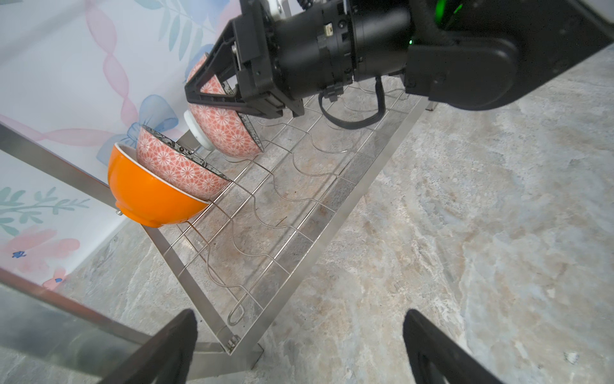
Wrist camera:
### Is the pink-flowered bowl located at (177, 165) rightward of where the gripper currently is? True or false?
False.

### Is the orange bowl located at (156, 204) positioned less than 10 centimetres from the arm's fingertips? True or false?
False.

### How far should I advance the hand so its fingertips are level with the pink-flowered bowl located at (177, 165)?
15.9 centimetres.

### How much reach is still needed along the approach axis to get level with the dish rack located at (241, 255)?
16.2 centimetres.

